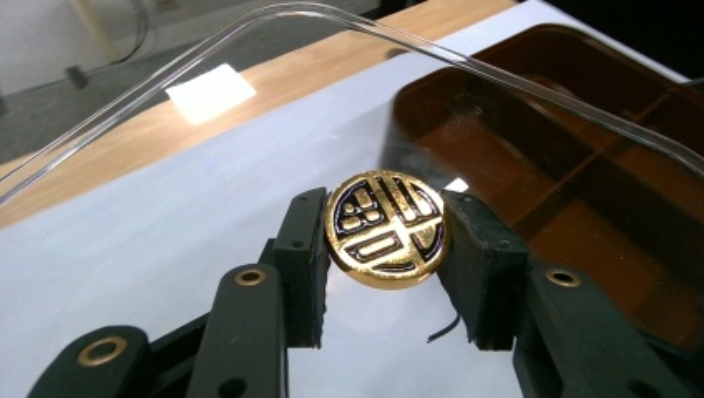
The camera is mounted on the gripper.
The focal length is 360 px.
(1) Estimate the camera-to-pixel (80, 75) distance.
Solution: 59.8 inches.
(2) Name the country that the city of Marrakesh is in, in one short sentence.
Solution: Marrakesh is in Morocco.
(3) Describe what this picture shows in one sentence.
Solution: A black two-fingered gripper holds a round gold object with a dark geometric pattern above a white surface, beside a brown translucent tray.
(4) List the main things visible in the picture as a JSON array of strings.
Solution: ["black gripper fingers", "round gold object with dark patterned grooves", "clear plastic edge", "brown translucent tray", "white surface", "wooden surface"]
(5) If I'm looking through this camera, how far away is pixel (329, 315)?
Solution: 9.3 inches.
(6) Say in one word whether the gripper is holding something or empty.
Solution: Holding
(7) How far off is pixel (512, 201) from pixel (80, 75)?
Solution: 72.8 inches.
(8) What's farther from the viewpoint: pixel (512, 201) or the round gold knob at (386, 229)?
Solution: Pixel (512, 201).
